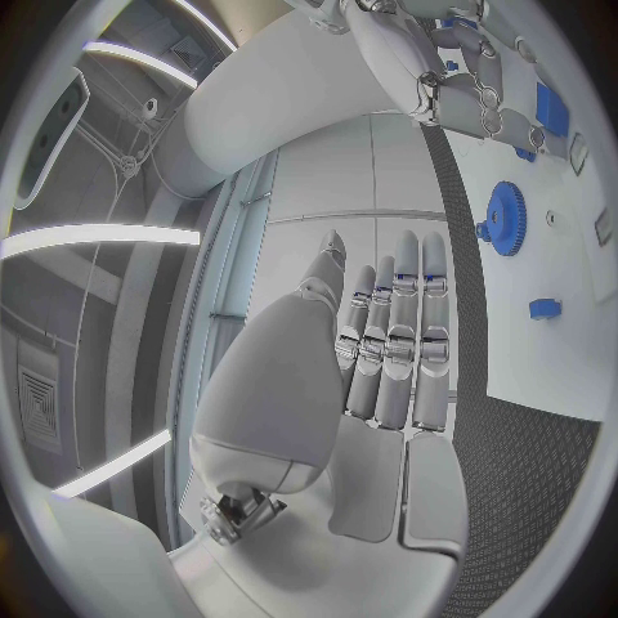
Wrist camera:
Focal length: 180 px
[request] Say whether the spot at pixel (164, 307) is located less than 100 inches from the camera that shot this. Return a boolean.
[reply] true
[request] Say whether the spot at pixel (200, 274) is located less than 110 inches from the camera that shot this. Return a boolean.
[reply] true
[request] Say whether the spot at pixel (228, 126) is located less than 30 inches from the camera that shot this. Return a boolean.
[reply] false
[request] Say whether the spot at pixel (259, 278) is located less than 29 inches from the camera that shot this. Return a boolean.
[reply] false
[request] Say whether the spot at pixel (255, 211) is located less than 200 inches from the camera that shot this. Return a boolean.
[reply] true
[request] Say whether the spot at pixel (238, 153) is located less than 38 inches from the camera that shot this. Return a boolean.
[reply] false
